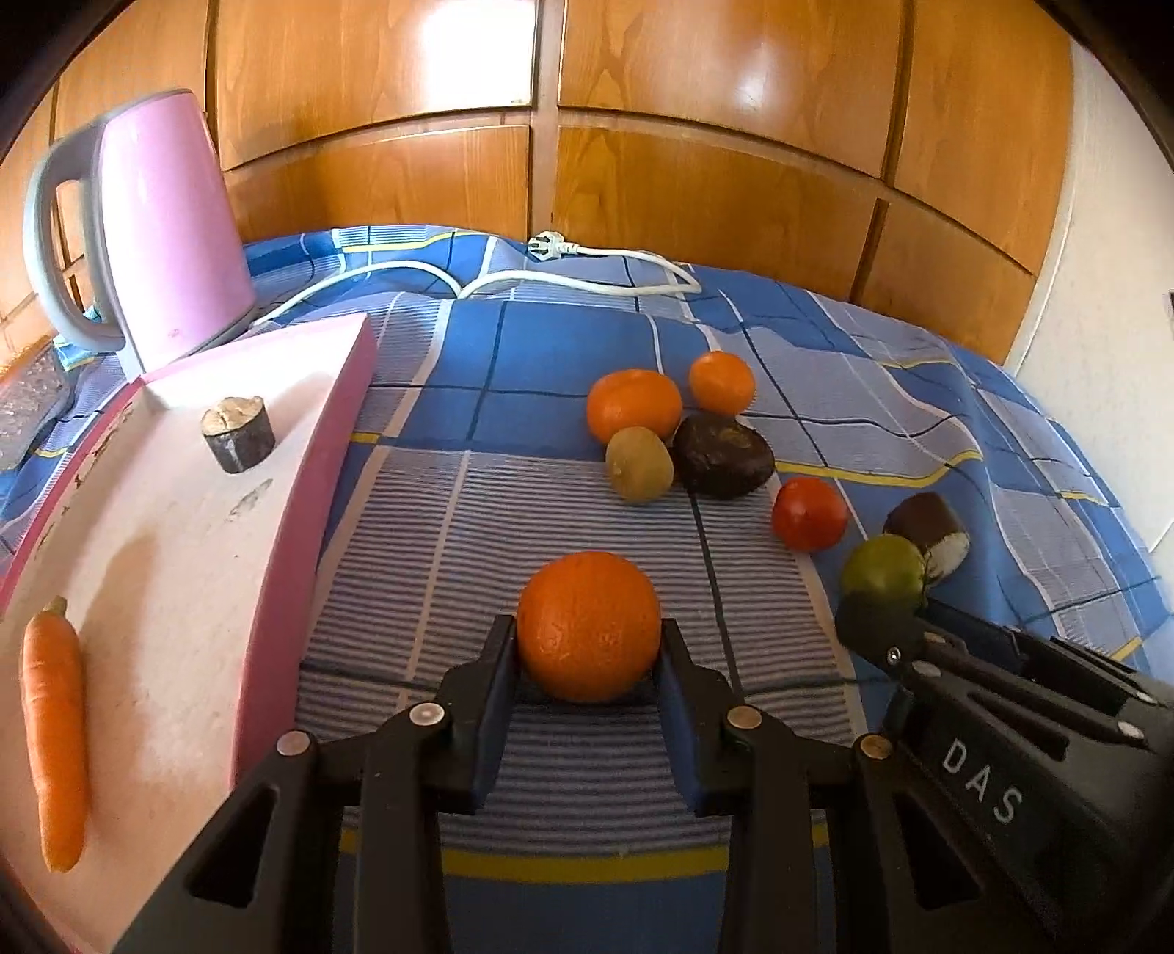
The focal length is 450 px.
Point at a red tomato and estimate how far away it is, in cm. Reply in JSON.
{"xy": [809, 514], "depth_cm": 15.3}
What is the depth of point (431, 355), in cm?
24.6
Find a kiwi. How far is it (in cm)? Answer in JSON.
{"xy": [639, 464], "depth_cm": 16.4}
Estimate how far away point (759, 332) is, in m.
0.304
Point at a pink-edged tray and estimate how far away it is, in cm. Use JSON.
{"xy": [323, 470], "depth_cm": 14.6}
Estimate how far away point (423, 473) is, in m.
0.177
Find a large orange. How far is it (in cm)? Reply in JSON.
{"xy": [589, 628], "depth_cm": 10.0}
